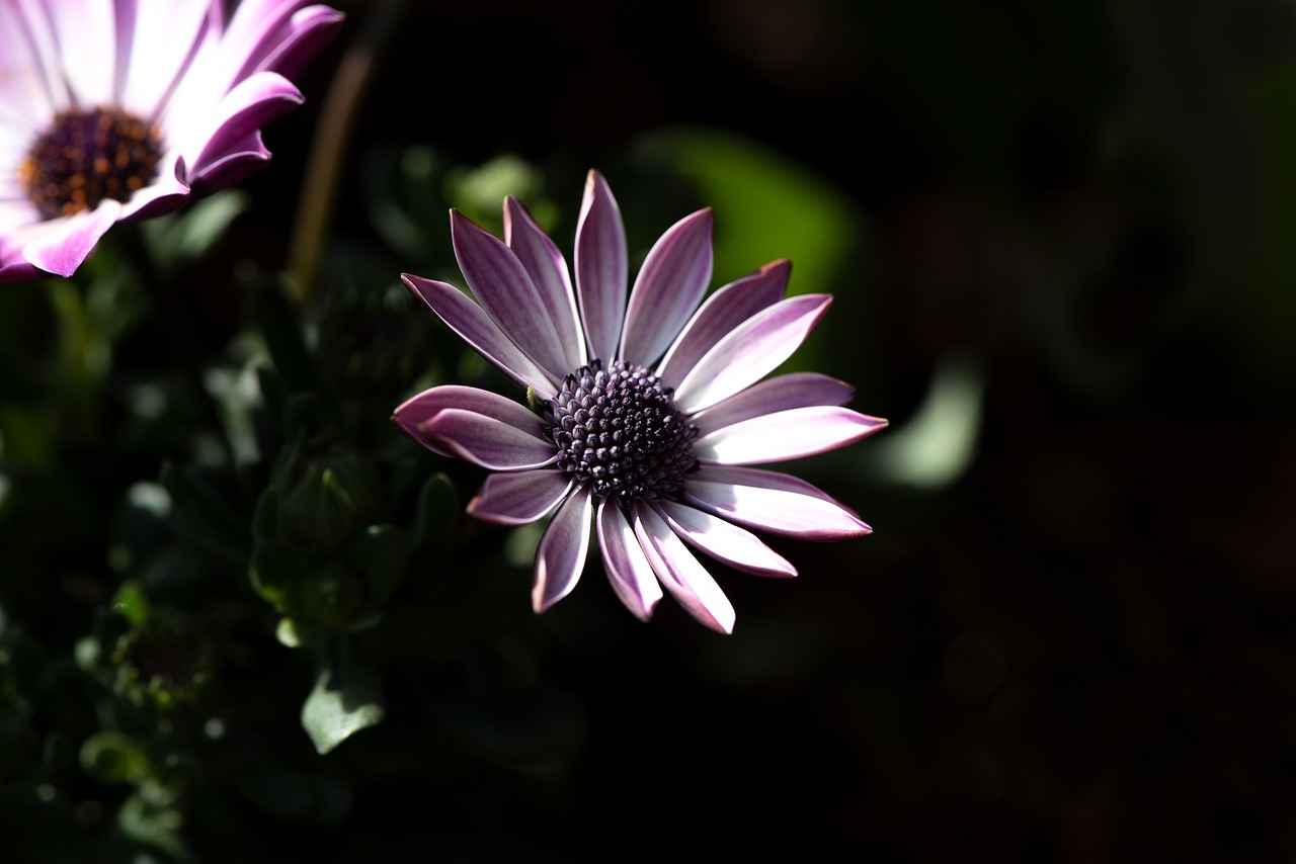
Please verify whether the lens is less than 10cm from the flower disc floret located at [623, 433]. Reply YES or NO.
NO
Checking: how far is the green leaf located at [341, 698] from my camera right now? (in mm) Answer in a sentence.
Measured from the camera, the green leaf located at [341, 698] is 192mm away.
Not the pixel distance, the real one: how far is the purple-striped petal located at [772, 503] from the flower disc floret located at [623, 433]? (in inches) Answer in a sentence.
The purple-striped petal located at [772, 503] and the flower disc floret located at [623, 433] sit about 0.6in from each other.
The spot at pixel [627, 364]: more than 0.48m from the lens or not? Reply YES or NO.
NO
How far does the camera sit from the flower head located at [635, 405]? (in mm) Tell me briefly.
The depth of the flower head located at [635, 405] is 198mm.
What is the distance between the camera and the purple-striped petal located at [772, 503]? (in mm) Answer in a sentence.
Seen from the camera, the purple-striped petal located at [772, 503] lies at a depth of 187mm.
